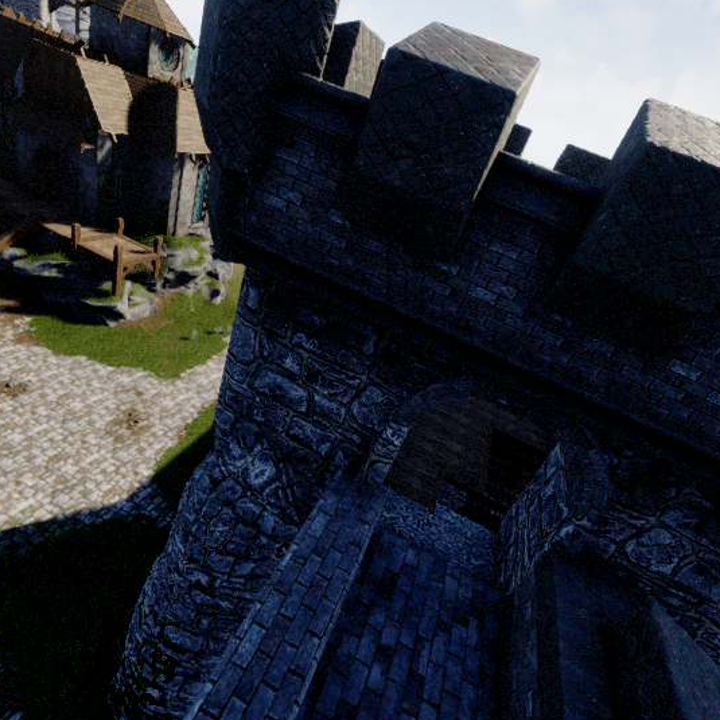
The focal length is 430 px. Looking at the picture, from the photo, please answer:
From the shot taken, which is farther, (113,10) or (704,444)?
(113,10)

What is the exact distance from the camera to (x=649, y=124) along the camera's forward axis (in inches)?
158

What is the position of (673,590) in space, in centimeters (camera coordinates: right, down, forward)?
(479, 350, 652)

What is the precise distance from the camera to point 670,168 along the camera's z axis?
376 centimetres

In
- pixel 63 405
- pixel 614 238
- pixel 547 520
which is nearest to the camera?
pixel 614 238

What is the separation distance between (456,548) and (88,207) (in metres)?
29.8

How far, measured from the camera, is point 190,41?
1108 inches

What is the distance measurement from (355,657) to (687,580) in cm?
503

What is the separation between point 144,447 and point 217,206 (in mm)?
17213

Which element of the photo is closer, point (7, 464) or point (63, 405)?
point (7, 464)

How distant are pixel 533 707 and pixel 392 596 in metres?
2.43

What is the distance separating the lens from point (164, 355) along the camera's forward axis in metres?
25.7

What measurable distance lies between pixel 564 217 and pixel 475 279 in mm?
1169

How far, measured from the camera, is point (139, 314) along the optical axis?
2723cm

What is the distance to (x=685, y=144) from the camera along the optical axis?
12.6 feet

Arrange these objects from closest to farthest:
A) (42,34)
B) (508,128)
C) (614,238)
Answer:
(614,238), (508,128), (42,34)

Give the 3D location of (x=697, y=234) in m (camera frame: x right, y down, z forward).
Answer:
(3.13, -1.16, 3.88)

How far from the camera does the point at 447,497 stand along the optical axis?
17.2 metres

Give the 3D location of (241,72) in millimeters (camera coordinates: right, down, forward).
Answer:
(-1341, -3278, 4854)

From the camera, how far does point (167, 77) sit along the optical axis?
28597 millimetres

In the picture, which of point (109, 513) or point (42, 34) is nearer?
point (109, 513)

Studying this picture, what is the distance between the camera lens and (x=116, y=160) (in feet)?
89.1

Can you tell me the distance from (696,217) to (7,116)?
41266 mm
